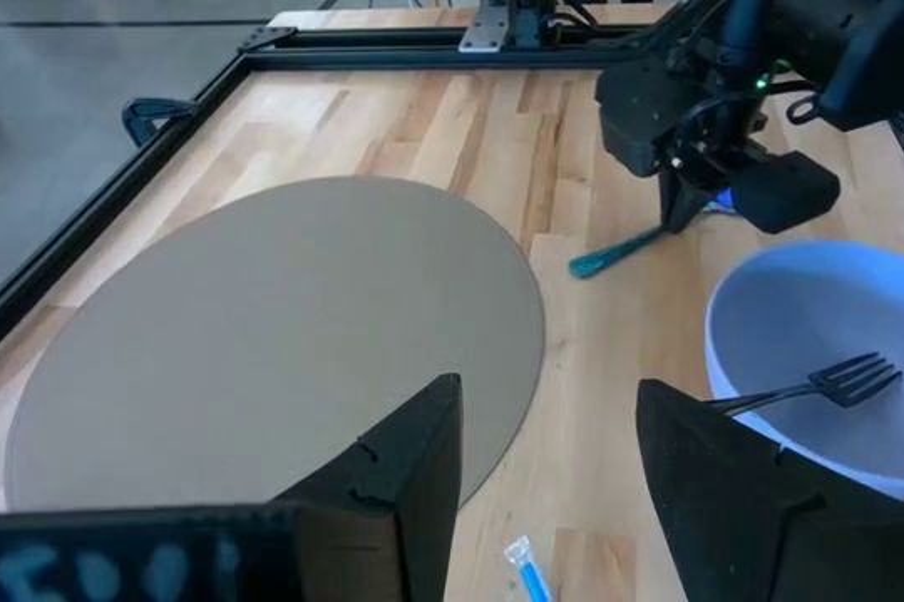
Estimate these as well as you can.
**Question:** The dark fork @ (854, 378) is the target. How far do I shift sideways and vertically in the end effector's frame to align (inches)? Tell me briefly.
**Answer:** Move the gripper 7.7in right and 3.7in down.

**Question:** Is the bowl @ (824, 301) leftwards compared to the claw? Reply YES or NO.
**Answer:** NO

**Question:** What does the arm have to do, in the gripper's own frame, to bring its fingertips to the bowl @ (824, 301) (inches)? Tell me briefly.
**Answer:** Go 7.3in right, 2.2in down and 8.7in forward.

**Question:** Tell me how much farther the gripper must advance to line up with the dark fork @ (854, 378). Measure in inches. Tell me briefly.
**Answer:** 7.4in in the pointing direction.

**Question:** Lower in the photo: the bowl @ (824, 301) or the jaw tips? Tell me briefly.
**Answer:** In the photo, the jaw tips appear lower than the bowl @ (824, 301).

